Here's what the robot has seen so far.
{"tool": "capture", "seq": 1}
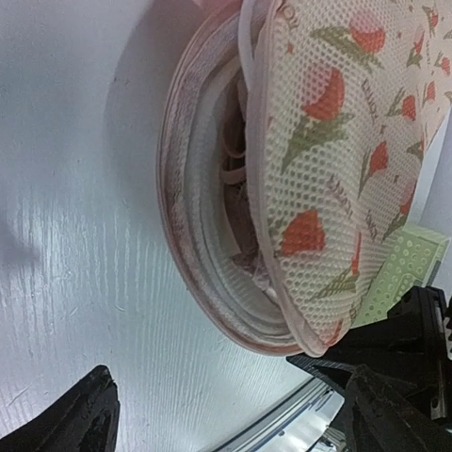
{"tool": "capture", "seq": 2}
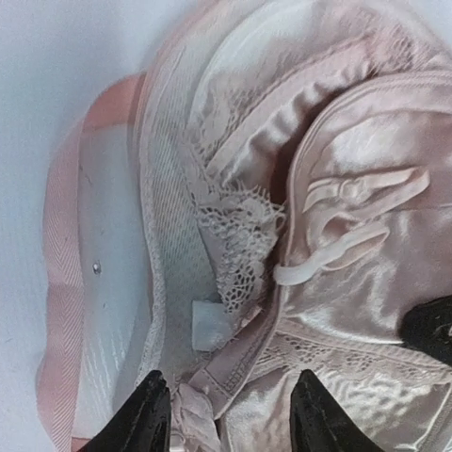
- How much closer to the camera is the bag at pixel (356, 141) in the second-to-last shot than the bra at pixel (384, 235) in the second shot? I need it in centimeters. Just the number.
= 2.1
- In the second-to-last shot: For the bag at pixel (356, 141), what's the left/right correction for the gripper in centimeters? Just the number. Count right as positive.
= 4.7
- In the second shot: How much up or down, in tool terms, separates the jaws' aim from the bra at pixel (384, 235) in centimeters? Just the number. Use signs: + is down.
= -2.4
